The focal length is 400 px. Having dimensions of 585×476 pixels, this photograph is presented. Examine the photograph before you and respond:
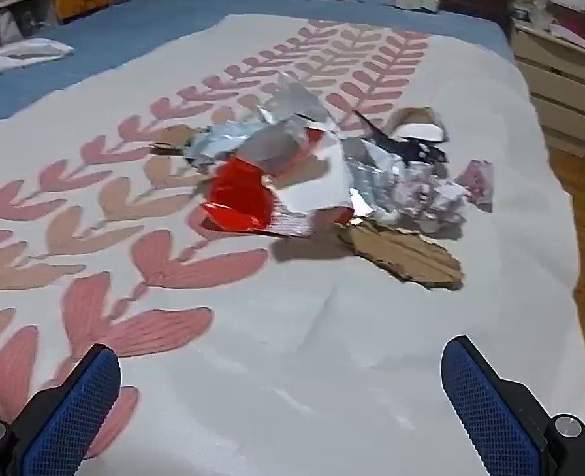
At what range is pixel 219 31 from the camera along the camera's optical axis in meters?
1.016

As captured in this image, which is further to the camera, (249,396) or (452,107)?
(452,107)

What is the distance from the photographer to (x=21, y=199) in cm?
37.6

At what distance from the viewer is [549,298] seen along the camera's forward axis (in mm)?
282

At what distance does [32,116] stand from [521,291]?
754mm

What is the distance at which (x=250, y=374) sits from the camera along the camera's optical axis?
0.691 feet

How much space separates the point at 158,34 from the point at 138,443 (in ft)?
3.940

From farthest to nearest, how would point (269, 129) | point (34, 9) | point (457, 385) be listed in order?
point (34, 9) → point (269, 129) → point (457, 385)

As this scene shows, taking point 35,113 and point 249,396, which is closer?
point 249,396

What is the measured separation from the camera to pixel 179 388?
199 mm

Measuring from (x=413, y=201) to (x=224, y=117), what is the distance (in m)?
0.335

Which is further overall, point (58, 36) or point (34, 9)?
point (34, 9)

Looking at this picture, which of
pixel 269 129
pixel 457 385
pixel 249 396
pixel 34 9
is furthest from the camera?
pixel 34 9

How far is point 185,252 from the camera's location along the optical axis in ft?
0.973

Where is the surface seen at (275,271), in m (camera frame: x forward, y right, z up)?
(0.282, -0.012, -0.023)

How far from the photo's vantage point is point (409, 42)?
0.899 meters

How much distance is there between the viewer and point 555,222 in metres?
0.389

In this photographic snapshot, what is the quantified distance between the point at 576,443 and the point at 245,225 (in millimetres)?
293

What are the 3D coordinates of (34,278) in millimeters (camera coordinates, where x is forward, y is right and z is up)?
(261, -194, -30)

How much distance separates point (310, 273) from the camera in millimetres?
280

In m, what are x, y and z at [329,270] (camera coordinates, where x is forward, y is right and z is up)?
(0.284, 0.026, -0.023)

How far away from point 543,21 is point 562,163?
0.662m

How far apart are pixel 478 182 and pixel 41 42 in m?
1.371
